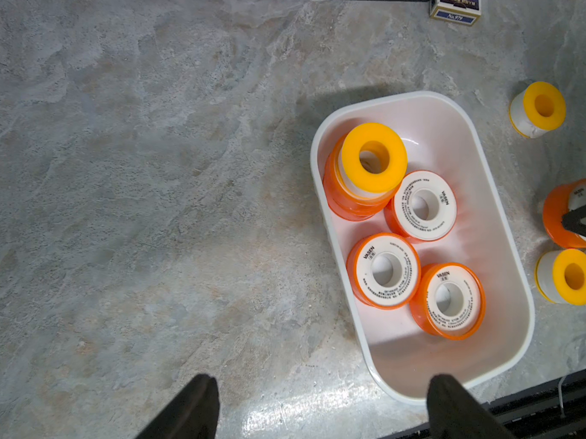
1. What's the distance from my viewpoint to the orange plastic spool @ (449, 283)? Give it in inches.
11.5 inches
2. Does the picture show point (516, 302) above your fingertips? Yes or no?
Yes
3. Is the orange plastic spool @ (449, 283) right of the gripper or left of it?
Right
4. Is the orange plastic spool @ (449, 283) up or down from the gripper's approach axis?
Down
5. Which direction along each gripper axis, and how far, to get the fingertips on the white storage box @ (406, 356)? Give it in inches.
3.2 inches to the right, 6.0 inches down and 5.3 inches forward
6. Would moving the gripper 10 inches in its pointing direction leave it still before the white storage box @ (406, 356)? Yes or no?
No
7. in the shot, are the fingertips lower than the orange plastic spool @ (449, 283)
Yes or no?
Yes
